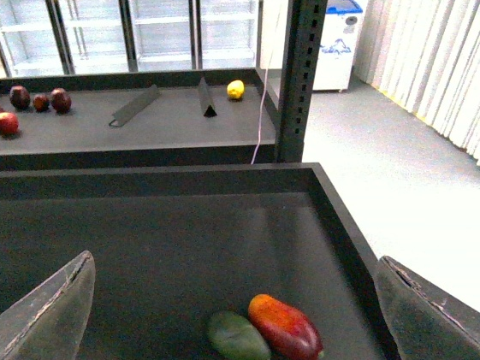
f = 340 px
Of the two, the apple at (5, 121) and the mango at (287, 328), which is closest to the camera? the mango
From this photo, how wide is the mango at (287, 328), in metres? 0.065 m
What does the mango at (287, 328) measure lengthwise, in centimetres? 12.4 cm
